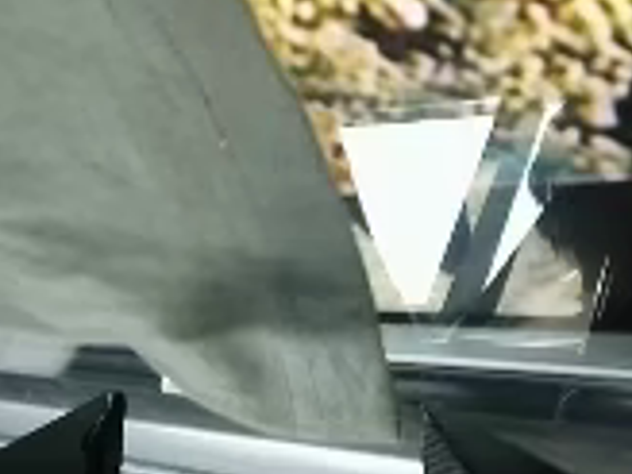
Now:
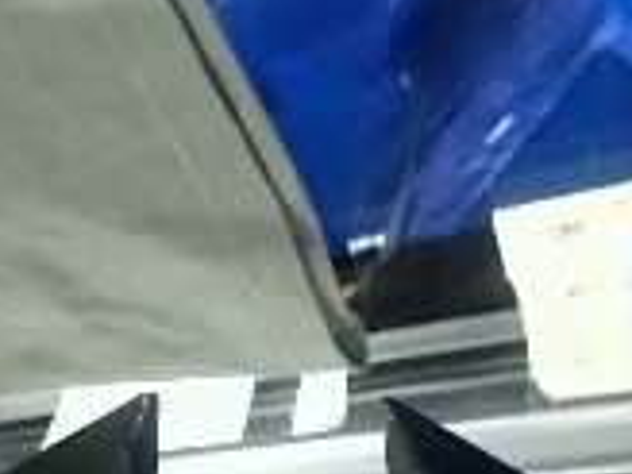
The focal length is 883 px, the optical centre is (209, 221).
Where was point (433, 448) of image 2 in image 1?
on the gripper
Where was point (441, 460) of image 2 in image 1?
on the gripper
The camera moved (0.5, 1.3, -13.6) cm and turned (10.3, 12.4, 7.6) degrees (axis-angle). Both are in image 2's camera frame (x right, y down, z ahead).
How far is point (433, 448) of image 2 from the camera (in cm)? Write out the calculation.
In image 1: it moves with the camera, so can't triangulate
Depth by eye ~ 15.8 cm
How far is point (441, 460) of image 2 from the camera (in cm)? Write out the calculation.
In image 1: it moves with the camera, so can't triangulate
Depth by eye ~ 15.2 cm
